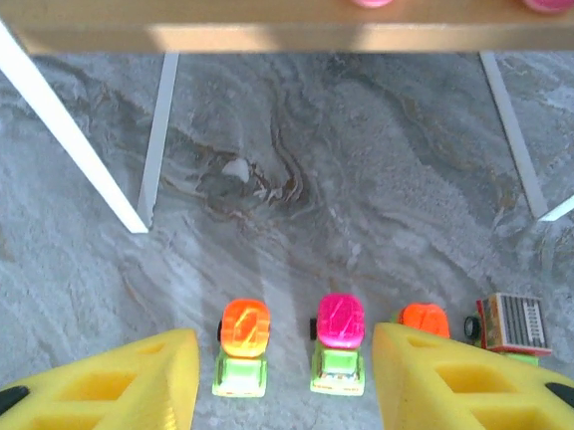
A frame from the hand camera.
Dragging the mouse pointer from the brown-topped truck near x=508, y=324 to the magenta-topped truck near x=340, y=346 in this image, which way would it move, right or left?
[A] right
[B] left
[B]
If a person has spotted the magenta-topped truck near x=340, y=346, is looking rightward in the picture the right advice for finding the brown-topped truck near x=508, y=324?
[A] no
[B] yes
[B]
